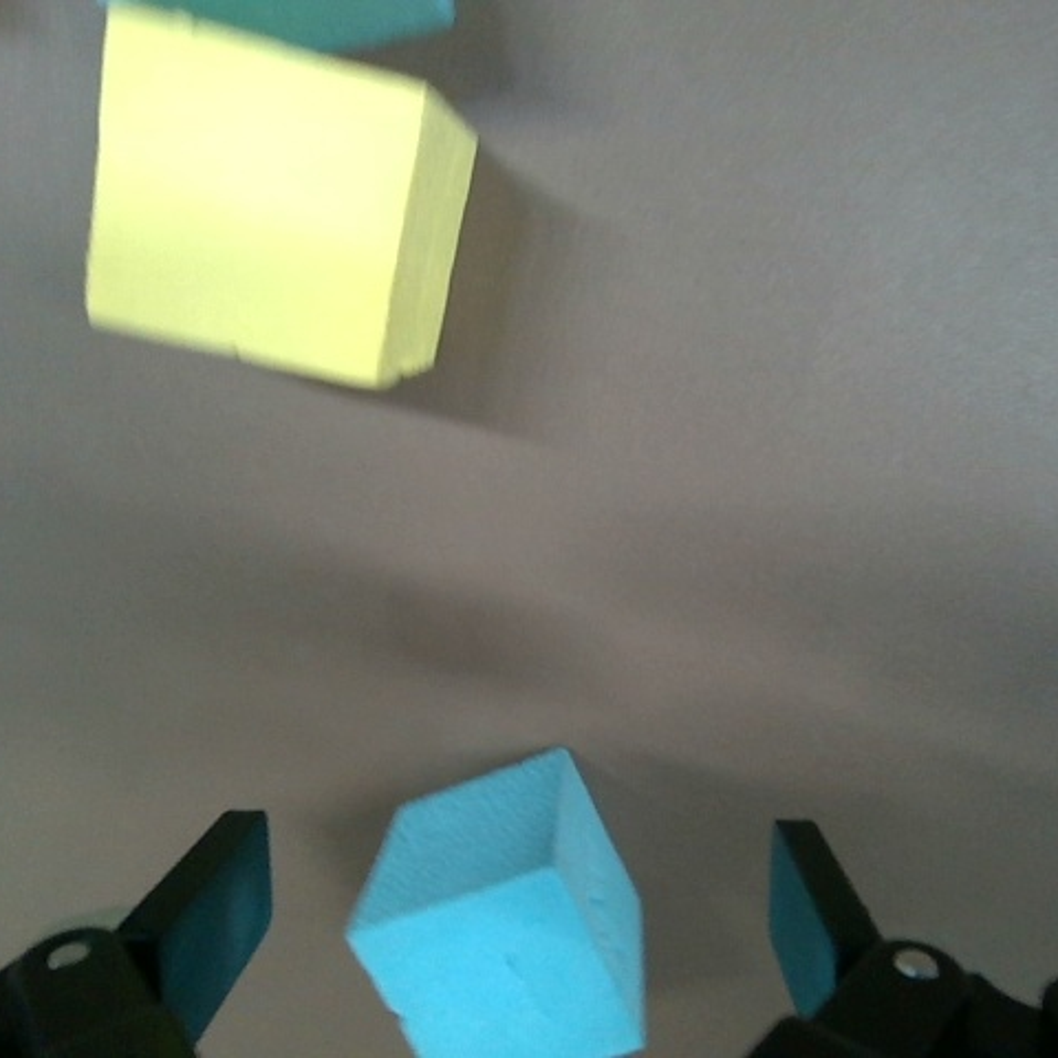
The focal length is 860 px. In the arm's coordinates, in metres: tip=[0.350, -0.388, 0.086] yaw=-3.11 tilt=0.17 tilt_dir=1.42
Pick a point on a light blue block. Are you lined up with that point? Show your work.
Light blue block: at (501, 937)
Where the gripper would land: (550, 667)
Error right in the image ≈ -0.010 m
Error up in the image ≈ -0.050 m
Image right, in the arm's axes = (cos(yaw), sin(yaw)) = (cos(-3.11), sin(-3.11)) = (-1.000, -0.032)
Image up, in the arm's axes = (-sin(yaw), cos(yaw)) = (0.032, -1.000)
Move = error right * image right + error up * image up = -0.010 * (-1.000, -0.032) + (-0.050) * (0.032, -1.000) = (0.008, 0.050) m
Goal = tip + move = (0.350, -0.388) + (0.008, 0.050) = (0.358, -0.338) m
Length of the move = sqrt(0.008^2 + 0.050^2) = 0.051 m
Lined up (within 0.02 m)? 0.051 >= 0.02, so no
